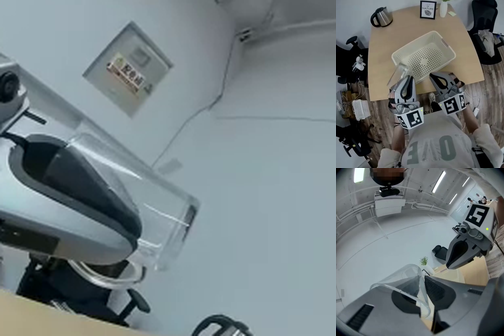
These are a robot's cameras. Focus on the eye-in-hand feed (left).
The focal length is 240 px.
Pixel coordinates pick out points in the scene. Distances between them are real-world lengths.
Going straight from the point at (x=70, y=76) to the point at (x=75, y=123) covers 1ft.
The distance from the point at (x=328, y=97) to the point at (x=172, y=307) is 5ft.
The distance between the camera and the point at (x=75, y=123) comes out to 6ft.
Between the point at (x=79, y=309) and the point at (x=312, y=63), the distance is 8ft.
